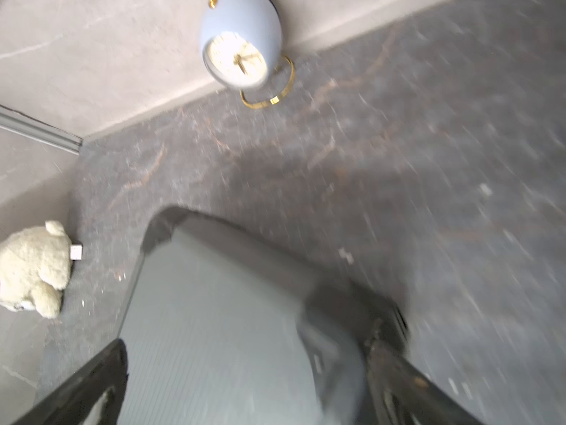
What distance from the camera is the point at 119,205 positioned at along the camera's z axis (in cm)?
41.5

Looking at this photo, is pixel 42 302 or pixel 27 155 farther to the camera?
pixel 27 155

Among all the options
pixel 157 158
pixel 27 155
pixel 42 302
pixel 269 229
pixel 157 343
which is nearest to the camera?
pixel 157 343

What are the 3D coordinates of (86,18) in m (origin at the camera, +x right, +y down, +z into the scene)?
(-0.244, -0.224, 0.273)

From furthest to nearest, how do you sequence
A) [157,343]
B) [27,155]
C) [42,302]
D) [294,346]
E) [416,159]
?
[27,155] > [42,302] > [416,159] > [157,343] > [294,346]

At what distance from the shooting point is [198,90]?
369 mm

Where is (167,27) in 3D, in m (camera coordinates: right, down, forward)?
(-0.143, -0.213, 0.285)

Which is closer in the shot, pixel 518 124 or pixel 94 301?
pixel 518 124

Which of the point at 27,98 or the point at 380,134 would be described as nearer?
the point at 380,134

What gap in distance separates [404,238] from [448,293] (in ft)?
0.15

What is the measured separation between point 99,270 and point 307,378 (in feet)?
1.47

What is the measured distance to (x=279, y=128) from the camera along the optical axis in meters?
0.29

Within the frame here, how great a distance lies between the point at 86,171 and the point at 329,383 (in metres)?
0.62

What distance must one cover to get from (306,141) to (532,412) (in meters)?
0.25

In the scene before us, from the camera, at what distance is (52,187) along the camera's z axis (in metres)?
0.54

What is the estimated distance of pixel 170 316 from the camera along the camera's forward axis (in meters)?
0.18

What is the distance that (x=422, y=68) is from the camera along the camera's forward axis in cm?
23.5

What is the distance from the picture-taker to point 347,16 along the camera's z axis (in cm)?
26.4

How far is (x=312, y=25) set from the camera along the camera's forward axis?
27.7 cm

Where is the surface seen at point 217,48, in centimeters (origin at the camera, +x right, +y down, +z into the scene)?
(-6.8, -15.5, 24.1)

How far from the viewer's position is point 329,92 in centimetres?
27.0

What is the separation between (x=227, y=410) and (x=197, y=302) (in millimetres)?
65

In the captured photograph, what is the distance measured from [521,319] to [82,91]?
63.4 centimetres
